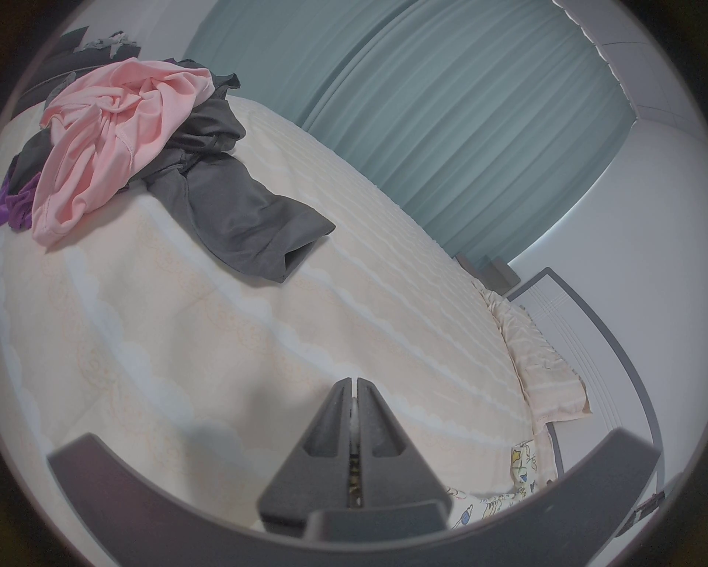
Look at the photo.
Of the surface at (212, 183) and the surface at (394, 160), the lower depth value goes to the surface at (212, 183).
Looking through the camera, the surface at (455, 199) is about 110 cm away.
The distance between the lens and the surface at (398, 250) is 41 cm.
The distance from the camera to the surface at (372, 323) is 20 cm.
